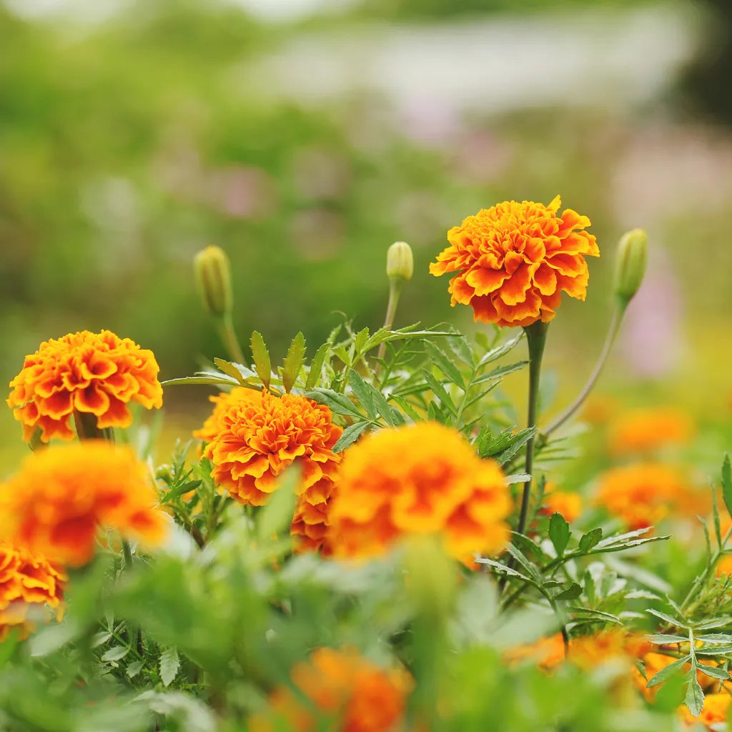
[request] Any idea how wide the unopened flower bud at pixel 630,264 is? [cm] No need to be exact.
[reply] 1cm
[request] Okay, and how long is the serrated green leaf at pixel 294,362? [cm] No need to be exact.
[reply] 2cm
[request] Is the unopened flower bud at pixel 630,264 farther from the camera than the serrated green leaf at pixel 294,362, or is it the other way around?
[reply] The unopened flower bud
